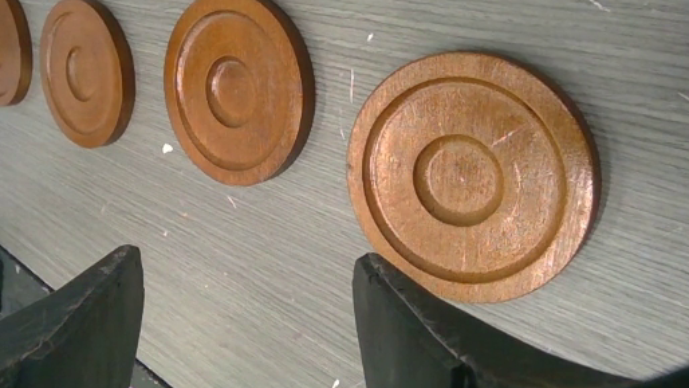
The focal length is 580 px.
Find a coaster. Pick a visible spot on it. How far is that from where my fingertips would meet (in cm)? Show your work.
Where the fingertips would meet: at (247, 263), depth: about 14.9 cm
Coaster: at (472, 155), depth: about 24.7 cm
Forward = object depth - fingertip depth = 24.7 - 14.9 = 9.8 cm
Right of the fingertips: about 9.4 cm
Down from the fingertips: about -3.4 cm
Straight-line distance = sqrt(forward^2 + right^2 + down^2) = sqrt(9.8^2 + 9.4^2 + (-3.4)^2) = 14.0 cm
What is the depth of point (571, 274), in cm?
23.6
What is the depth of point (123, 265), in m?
0.131
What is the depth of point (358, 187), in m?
0.283
